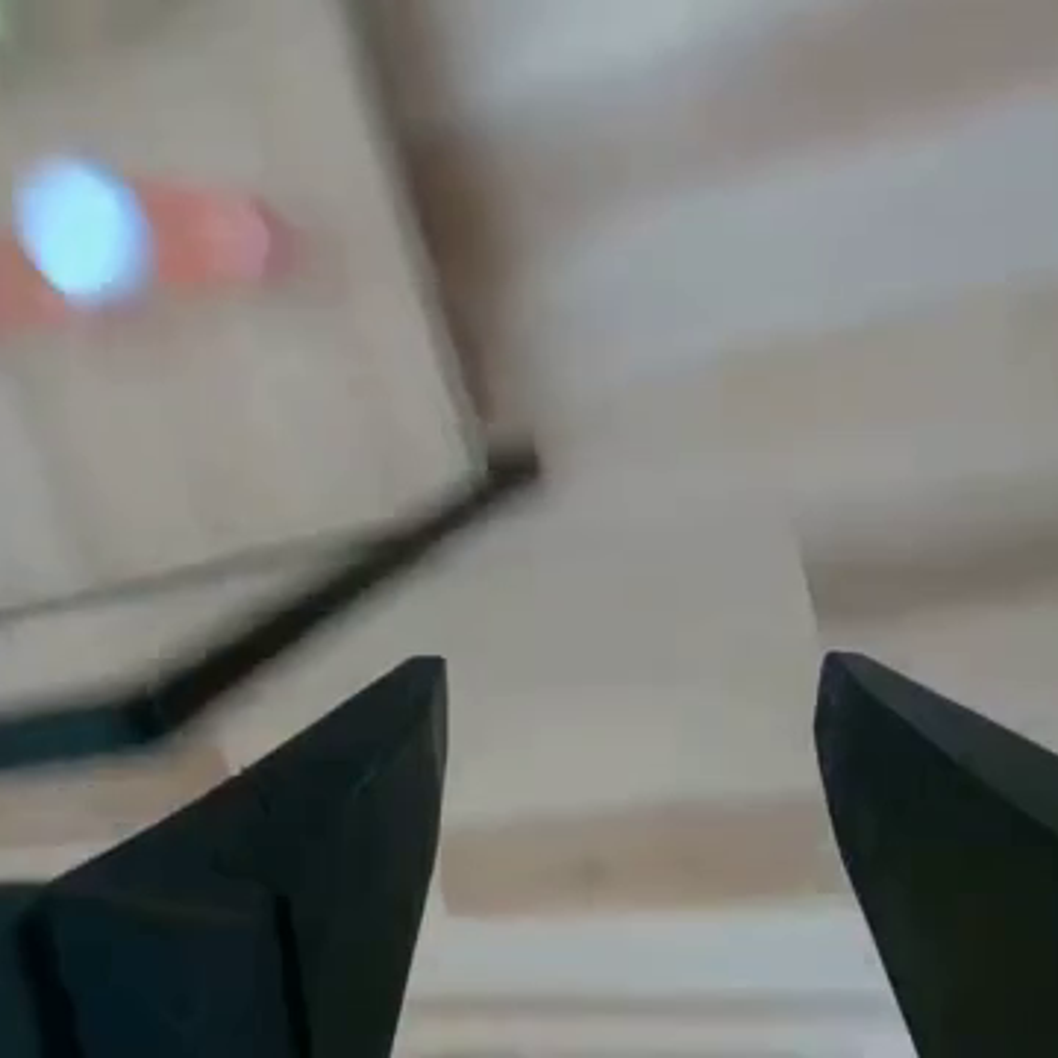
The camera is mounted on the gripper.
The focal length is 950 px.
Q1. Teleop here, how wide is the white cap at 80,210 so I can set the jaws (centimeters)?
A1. 2.7 centimetres

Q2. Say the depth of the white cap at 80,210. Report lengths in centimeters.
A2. 19.8 centimetres

